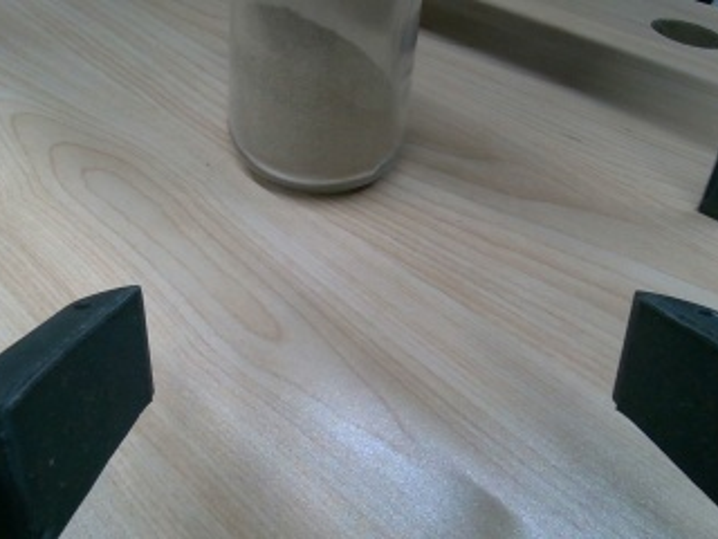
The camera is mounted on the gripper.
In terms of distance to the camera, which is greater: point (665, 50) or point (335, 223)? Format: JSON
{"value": "point (665, 50)"}

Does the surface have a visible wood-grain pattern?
Yes, it does.

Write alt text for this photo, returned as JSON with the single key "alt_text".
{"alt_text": "Gripper view of a clear container with greyish-brown contents on a pale wood-grain surface"}

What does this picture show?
A clear container partly filled with a greyish-brown substance stands on a light wood-grain surface, with two dark gripper fingers at the sides of the view.

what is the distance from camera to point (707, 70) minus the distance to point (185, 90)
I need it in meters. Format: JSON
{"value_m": 0.081}

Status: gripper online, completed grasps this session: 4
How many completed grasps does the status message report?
The status message reports 4 completed grasps.

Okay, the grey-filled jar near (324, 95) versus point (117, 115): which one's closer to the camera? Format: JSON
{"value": "grey-filled jar near (324, 95)"}

